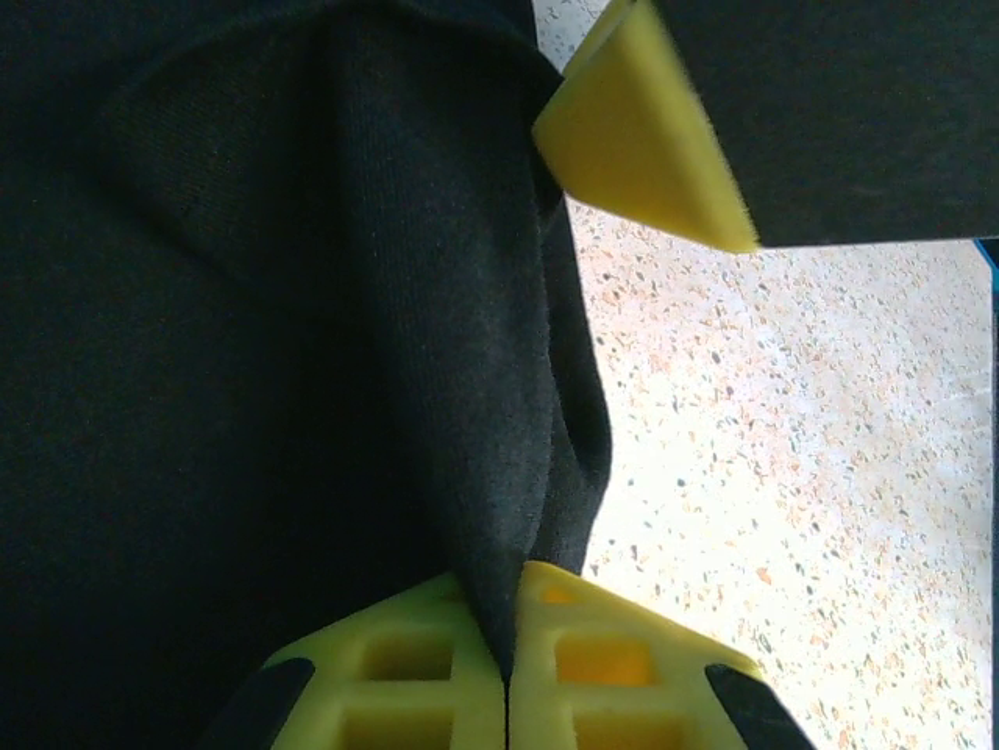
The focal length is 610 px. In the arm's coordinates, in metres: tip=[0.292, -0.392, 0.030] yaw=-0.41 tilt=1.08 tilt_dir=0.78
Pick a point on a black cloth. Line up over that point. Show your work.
Black cloth: pixel (300, 383)
Spot straight below the gripper: (461, 606)
Error right in the picture ≈ -0.034 m
Error up in the picture ≈ 0.032 m
Picture right, in the arm's axes = (cos(yaw), sin(yaw)) = (cos(-0.41), sin(-0.41)) = (0.917, -0.399)
Picture up, in the arm's axes = (-sin(yaw), cos(yaw)) = (0.399, 0.917)
Move = error right × picture right + error up × picture up = -0.034 × (0.917, -0.399) + 0.032 × (0.399, 0.917) = (-0.018, 0.043) m
Goal = tip + move = (0.292, -0.392) + (-0.018, 0.043) = (0.274, -0.349) m
Distance to move = √((-0.018)² + 0.043²) = 0.047 m
Lined up before the move (within 0.02 m)? 0.047 ≥ 0.02, so no
